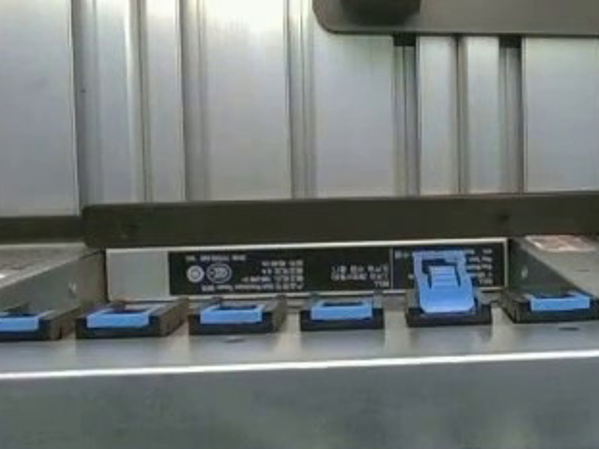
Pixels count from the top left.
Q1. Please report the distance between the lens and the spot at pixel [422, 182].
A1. Approximately 0.281 m.

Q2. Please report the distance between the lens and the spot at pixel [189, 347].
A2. Approximately 0.136 m.

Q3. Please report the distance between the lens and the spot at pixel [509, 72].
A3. Approximately 0.276 m.

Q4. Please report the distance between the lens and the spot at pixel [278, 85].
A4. Approximately 0.285 m.

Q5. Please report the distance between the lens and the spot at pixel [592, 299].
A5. Approximately 0.136 m.

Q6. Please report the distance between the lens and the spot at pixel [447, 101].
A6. Approximately 0.279 m.

